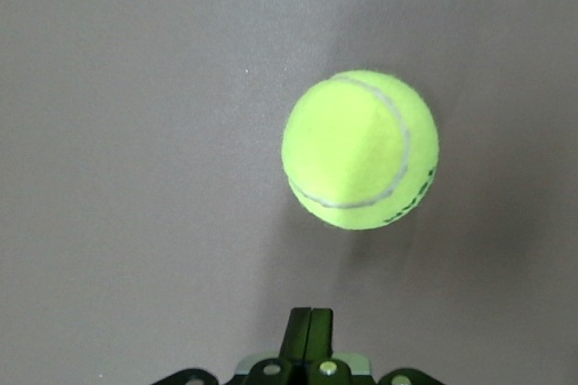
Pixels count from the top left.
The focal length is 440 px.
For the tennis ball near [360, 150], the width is 7 centimeters.
